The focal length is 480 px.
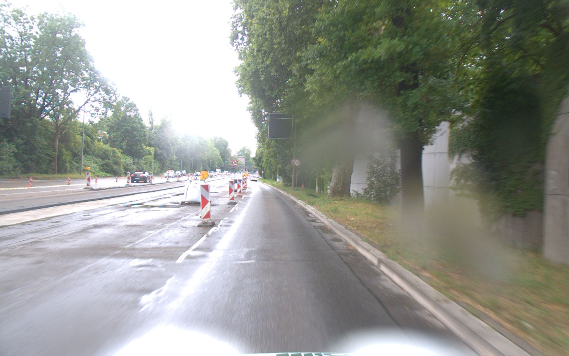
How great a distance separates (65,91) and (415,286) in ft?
190

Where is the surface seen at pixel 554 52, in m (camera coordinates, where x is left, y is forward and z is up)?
(-5.39, 9.70, 2.36)

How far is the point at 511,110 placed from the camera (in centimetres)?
1322

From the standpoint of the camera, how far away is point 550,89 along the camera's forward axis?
384 inches

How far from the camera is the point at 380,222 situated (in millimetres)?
14334

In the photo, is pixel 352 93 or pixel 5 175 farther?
pixel 5 175

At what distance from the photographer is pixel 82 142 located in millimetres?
65399

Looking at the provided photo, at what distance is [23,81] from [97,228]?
4534 centimetres

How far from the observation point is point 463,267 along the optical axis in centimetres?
748

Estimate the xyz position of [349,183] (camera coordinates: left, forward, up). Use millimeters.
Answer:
(-4057, 31928, -506)

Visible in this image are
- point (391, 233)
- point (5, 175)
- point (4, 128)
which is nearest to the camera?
point (391, 233)

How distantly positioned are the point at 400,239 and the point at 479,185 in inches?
223

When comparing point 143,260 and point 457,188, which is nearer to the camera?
point 143,260

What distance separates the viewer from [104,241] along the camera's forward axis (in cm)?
1071

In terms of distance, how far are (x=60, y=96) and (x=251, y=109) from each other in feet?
73.4

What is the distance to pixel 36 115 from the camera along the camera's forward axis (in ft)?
167

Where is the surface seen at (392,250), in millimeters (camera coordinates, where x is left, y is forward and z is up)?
(-1841, 8536, -1279)

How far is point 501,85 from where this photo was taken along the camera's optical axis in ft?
42.4

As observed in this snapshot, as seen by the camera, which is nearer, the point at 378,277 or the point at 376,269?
the point at 378,277

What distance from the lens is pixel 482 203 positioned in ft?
47.8

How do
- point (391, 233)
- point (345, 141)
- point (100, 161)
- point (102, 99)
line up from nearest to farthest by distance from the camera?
point (391, 233)
point (345, 141)
point (102, 99)
point (100, 161)

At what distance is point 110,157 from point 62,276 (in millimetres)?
76852

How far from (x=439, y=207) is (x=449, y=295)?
46.9 ft
